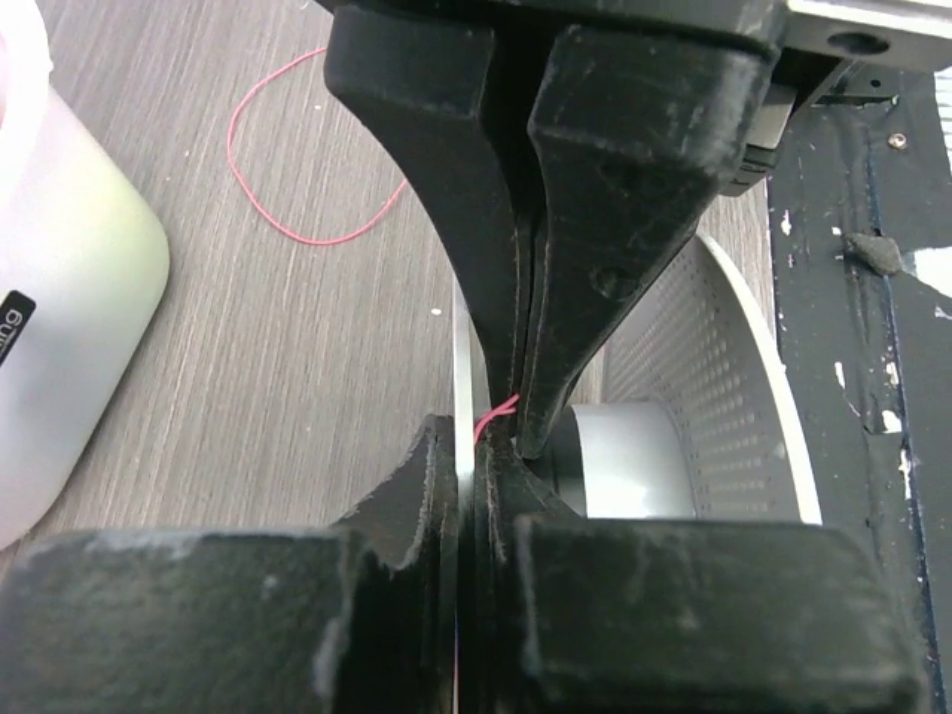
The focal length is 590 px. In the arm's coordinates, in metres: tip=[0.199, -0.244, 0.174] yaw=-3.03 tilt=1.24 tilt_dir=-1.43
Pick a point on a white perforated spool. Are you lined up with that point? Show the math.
White perforated spool: at (692, 350)
Where the gripper would land if lowered vertically: (464, 431)
Gap right in the picture ≈ 0.064 m
Gap up in the picture ≈ 0.026 m
Picture right, in the arm's axes = (cos(yaw), sin(yaw)) = (cos(-3.03), sin(-3.03)) = (-0.994, -0.111)
Picture up, in the arm's axes = (-sin(yaw), cos(yaw)) = (0.111, -0.994)
Move = gap right × picture right + gap up × picture up = 0.064 × (-0.994, -0.111) + 0.026 × (0.111, -0.994) = (-0.061, -0.033) m
New position = tip + move = (0.199, -0.244) + (-0.061, -0.033) = (0.138, -0.277) m
Distance to move = √((-0.061)² + (-0.033)²) = 0.069 m
Lined up (within 0.02 m)? 0.069 ≥ 0.02, so no
